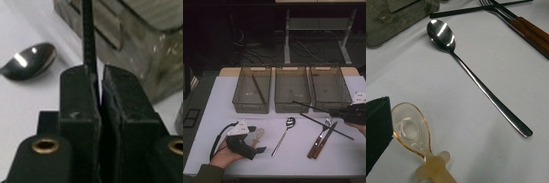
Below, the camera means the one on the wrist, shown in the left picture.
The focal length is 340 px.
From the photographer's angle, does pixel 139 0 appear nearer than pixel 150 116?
No

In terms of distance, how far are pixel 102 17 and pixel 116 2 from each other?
0.029 meters

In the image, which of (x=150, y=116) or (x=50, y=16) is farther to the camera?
(x=50, y=16)

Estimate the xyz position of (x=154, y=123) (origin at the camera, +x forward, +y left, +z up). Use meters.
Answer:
(0.074, -0.013, -0.007)

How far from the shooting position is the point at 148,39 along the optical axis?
0.212 meters

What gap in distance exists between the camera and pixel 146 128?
0.073 metres

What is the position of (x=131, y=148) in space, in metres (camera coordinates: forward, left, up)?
(0.075, -0.008, -0.012)

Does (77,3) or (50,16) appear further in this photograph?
(50,16)

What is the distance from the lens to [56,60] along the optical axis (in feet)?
0.950

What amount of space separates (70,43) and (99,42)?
1.56 inches

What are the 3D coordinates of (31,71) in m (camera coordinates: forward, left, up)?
(0.265, 0.048, 0.016)

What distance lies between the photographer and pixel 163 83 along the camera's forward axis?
244 millimetres

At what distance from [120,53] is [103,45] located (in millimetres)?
23

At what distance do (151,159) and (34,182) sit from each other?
0.026 metres

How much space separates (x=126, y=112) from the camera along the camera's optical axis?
0.076 m

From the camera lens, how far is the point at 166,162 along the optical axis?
0.066 m

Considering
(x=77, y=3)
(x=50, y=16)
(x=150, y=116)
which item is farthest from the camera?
(x=50, y=16)

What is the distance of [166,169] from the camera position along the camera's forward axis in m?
0.065

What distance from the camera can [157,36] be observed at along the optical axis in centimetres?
20.4

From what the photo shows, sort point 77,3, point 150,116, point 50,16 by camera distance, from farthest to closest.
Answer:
1. point 50,16
2. point 77,3
3. point 150,116

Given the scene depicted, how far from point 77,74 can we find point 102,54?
7.40 inches

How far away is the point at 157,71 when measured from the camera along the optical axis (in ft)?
0.754

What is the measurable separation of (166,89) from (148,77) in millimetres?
25
